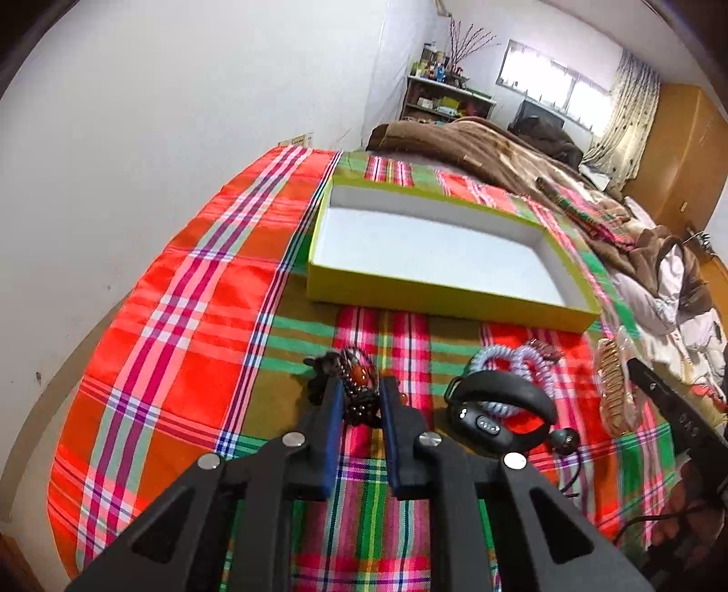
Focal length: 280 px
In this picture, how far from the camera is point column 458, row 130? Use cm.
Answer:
Around 65.6 cm.
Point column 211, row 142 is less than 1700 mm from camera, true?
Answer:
yep
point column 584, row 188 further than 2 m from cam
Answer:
nope
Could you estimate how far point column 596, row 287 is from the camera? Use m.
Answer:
Roughly 0.291 m from the viewpoint.
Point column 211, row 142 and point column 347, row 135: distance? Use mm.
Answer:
About 994 mm.
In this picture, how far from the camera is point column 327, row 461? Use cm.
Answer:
It's roughly 6.7 cm from the lens.
